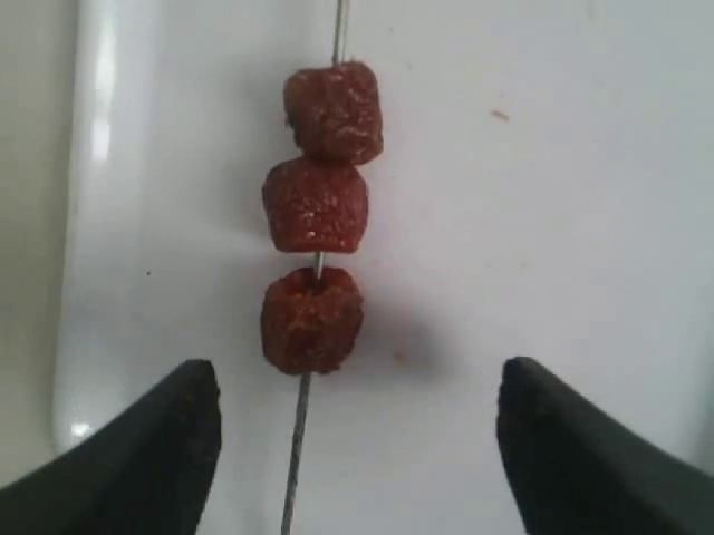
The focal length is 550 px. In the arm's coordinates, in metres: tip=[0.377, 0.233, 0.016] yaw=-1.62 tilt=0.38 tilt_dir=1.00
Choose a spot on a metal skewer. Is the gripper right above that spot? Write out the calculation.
Metal skewer: at (293, 484)
Spot straight below the gripper: (394, 353)
Gap right in the image ≈ -0.027 m
Gap up in the image ≈ -0.041 m
Image right, in the arm's axes = (cos(yaw), sin(yaw)) = (cos(-1.62), sin(-1.62)) = (-0.049, -0.999)
Image up, in the arm's axes = (-sin(yaw), cos(yaw)) = (0.999, -0.049)
Move = gap right × image right + gap up × image up = -0.027 × (-0.049, -0.999) + (-0.041) × (0.999, -0.049) = (-0.040, 0.029) m
New position = tip + move = (0.377, 0.233) + (-0.040, 0.029) = (0.337, 0.262) m
Length of the move = √((-0.040)² + 0.029²) = 0.049 m
Lined up (within 0.02 m)? 0.049 ≥ 0.02, so no
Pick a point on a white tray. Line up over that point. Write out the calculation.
White tray: at (543, 234)
Spot straight below the gripper: (394, 353)
Gap right in the image ≈ 0.035 m
Gap up in the image ≈ 0.035 m
Image right, in the arm's axes = (cos(yaw), sin(yaw)) = (cos(-1.62), sin(-1.62)) = (-0.049, -0.999)
Image up, in the arm's axes = (-sin(yaw), cos(yaw)) = (0.999, -0.049)
Move = gap right × image right + gap up × image up = 0.035 × (-0.049, -0.999) + 0.035 × (0.999, -0.049) = (0.033, -0.037) m
New position = tip + move = (0.377, 0.233) + (0.033, -0.037) = (0.410, 0.196) m
Length of the move = √(0.033² + (-0.037)²) = 0.050 m
Lined up before moving (within 0.02 m)? 0.050 ≥ 0.02, so no
